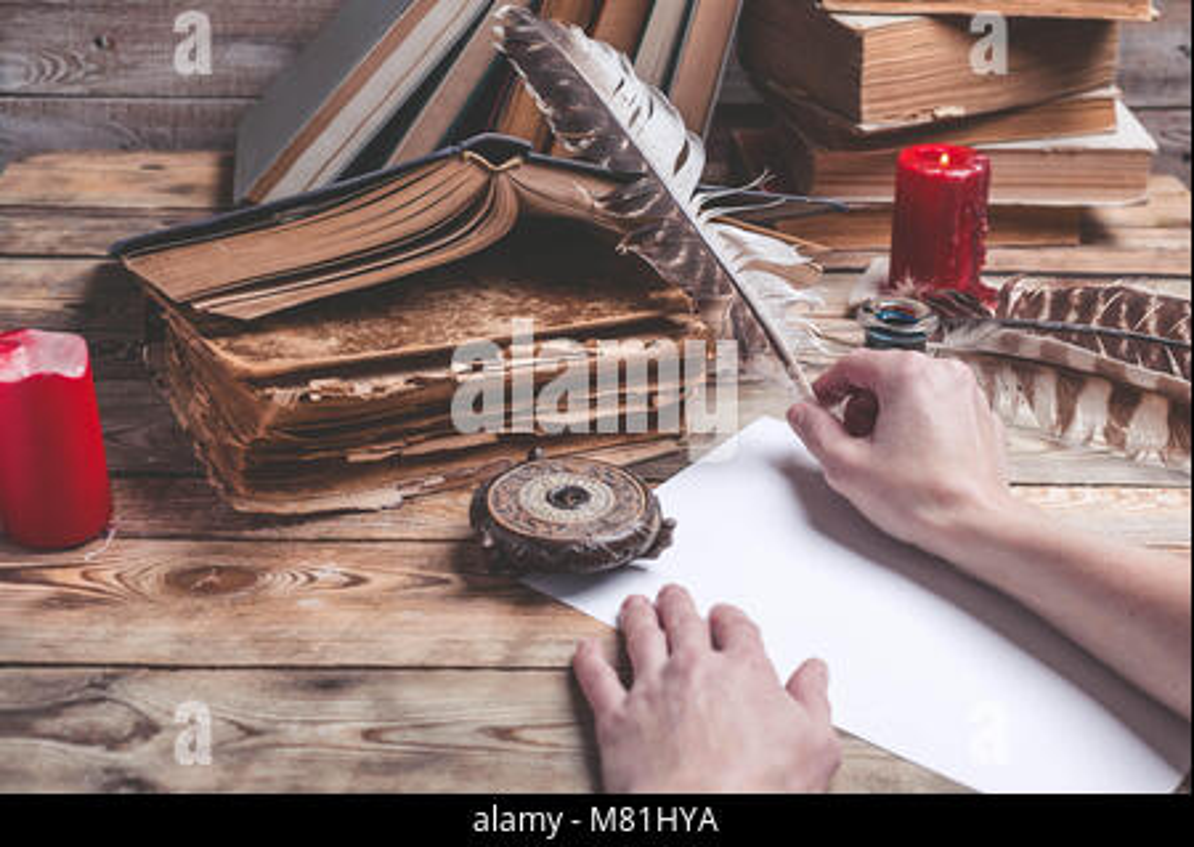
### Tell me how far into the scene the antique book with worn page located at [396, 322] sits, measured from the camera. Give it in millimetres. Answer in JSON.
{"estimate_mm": 1013}

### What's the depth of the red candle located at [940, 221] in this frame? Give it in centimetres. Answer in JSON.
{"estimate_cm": 116.3}

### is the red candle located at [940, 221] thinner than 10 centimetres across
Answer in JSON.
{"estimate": true}

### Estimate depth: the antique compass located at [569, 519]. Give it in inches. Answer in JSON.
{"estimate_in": 36.5}

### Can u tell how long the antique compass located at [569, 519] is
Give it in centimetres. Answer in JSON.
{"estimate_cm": 9.7}

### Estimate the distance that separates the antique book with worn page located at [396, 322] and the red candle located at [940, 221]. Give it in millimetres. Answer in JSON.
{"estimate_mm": 350}

